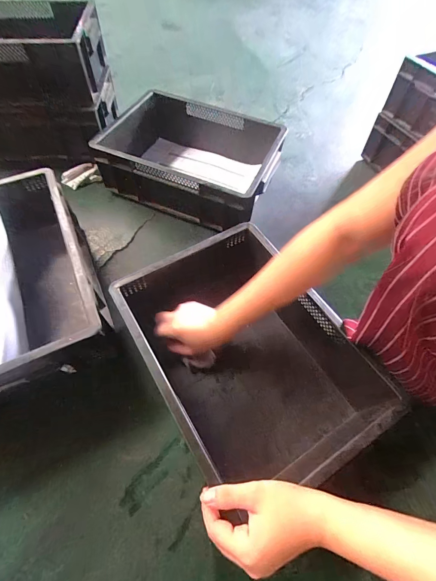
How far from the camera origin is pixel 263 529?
0.251 m

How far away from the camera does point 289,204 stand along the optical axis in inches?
26.50

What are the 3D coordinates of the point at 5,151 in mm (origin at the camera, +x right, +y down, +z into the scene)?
(-465, -305, 649)

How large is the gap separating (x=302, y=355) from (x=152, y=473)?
0.283 m

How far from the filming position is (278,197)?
0.679 meters

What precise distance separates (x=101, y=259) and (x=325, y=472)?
491 mm

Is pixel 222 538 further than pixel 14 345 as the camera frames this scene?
No

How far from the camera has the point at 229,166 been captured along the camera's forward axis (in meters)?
0.712

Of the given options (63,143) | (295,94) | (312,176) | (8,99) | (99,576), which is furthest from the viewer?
(295,94)

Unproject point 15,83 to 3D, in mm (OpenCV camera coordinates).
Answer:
(-373, -380, 545)

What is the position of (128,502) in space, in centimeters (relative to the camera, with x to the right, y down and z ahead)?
(-11.4, 27.0, 37.8)

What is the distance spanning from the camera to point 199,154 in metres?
0.723

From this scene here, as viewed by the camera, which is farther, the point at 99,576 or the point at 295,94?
the point at 295,94

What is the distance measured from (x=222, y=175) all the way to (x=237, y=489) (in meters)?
0.625

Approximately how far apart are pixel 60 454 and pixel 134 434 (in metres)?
0.104

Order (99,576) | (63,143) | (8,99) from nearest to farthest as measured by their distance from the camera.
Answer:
(99,576) → (8,99) → (63,143)

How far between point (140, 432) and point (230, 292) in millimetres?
267

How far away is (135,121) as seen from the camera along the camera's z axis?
2.181ft

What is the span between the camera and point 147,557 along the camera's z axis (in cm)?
34.9

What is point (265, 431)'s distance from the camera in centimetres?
42.6

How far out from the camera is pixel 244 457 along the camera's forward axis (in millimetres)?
402

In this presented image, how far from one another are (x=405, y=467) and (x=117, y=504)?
0.395 m

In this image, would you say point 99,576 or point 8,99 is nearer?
point 99,576
